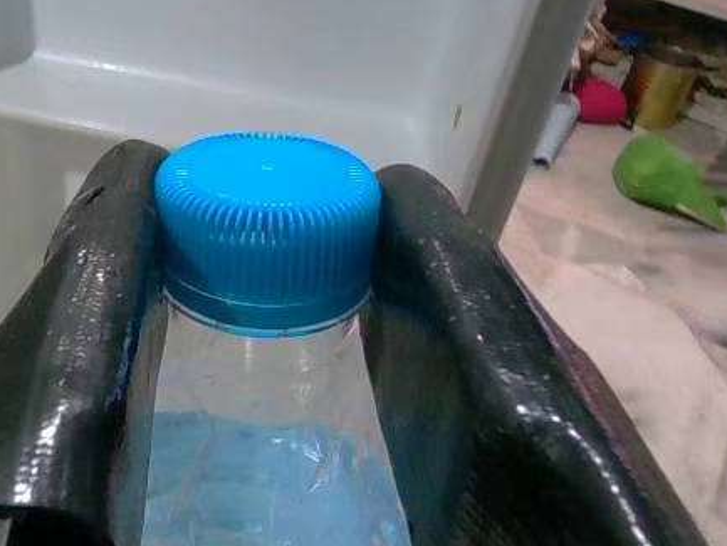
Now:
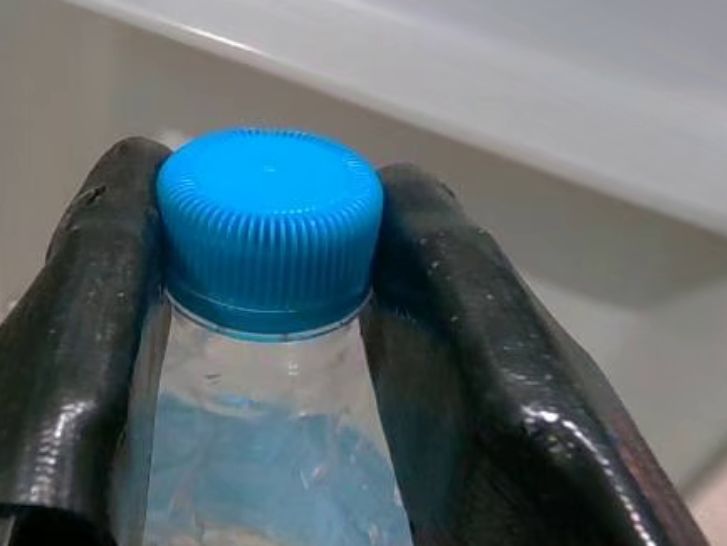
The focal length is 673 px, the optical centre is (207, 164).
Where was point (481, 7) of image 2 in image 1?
[243, 71]
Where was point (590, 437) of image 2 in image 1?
on the gripper
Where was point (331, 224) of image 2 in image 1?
moved
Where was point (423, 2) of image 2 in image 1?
[210, 72]
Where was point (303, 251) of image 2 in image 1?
moved
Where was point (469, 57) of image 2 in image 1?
[240, 106]
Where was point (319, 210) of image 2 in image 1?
moved
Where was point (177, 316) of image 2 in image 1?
moved
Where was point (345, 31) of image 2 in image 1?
[165, 102]
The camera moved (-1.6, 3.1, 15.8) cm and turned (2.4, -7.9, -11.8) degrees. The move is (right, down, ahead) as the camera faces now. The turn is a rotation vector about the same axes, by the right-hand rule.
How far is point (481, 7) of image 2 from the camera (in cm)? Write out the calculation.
In image 1: (243, 71)
Lens distortion: small
Without the rotation = (243, 71) rotated by (-2.4, 7.9, 11.8) degrees = (352, 117)
Shift in x = 352 - 481 = -129 px
Pixels from centre = 352 - 207 = 145 px
Depth = (focal length * move right - pixels from centre * move ahead) / shift = (673 * (-1.6) - 145 * 15.8) / (-129) = (-1076.8 - 2291) / (-129) = -3367.8 / (-129) = 26.1 cm
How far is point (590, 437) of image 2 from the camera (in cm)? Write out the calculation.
In image 1: it moves with the camera, so can't triangulate
Depth ~ 5.7 cm
